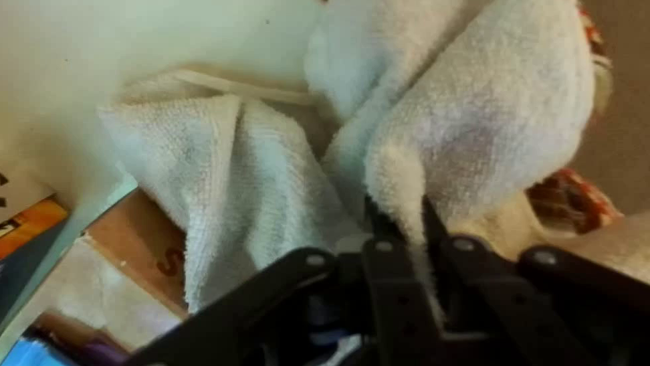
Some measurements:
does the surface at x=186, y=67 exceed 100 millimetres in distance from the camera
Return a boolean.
true

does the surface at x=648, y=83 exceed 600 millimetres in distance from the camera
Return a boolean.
true

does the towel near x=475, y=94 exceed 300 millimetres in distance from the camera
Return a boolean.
false

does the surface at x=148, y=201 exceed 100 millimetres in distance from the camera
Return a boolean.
true

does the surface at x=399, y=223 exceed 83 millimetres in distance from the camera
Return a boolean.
true

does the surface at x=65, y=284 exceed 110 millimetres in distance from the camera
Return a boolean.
true

